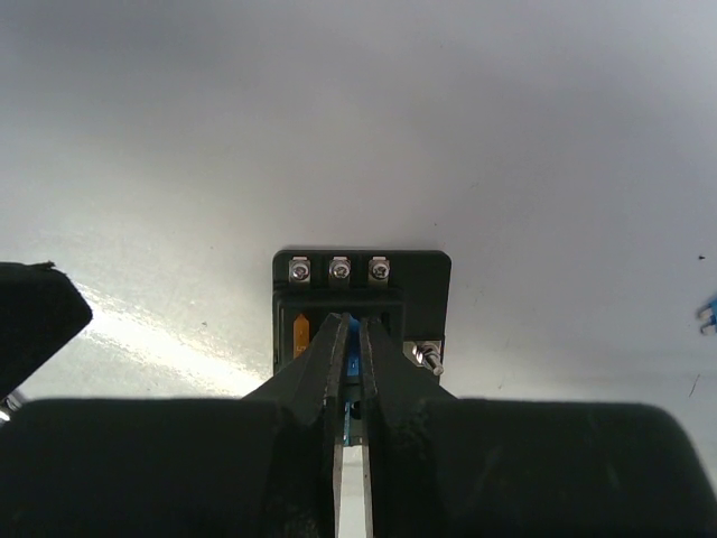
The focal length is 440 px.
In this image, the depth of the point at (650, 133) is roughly 183 mm.
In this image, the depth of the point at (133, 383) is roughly 172 mm.
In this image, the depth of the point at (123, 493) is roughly 29 mm.
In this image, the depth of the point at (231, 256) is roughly 166 mm.
